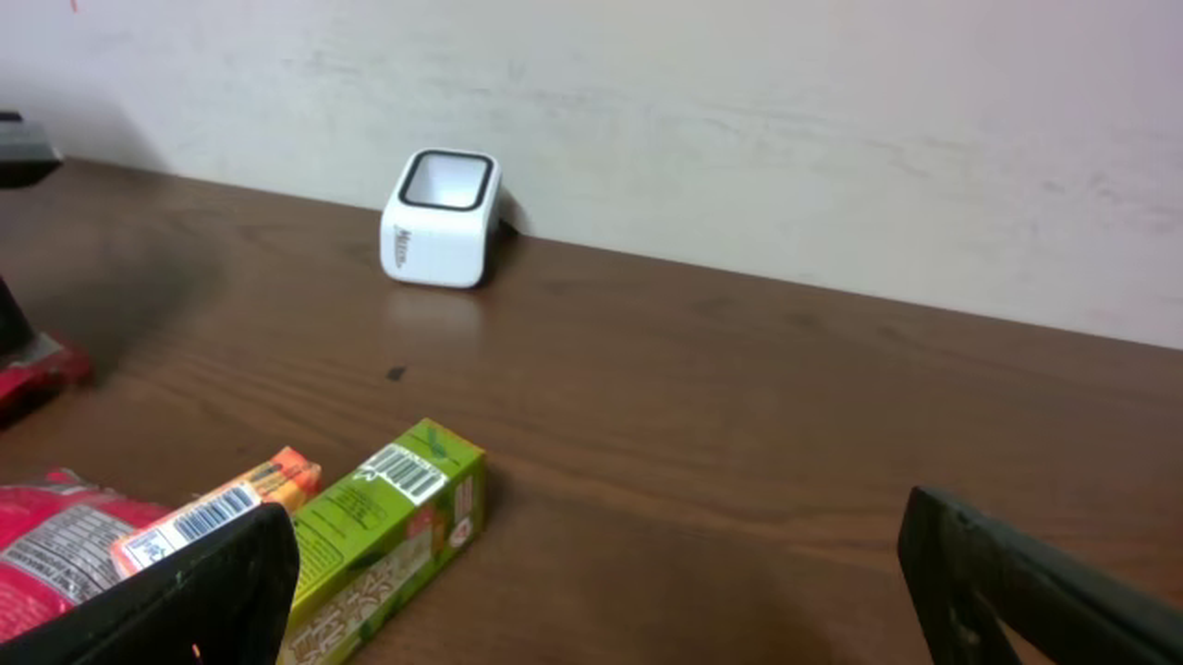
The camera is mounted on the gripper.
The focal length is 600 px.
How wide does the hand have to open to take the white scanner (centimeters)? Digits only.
9
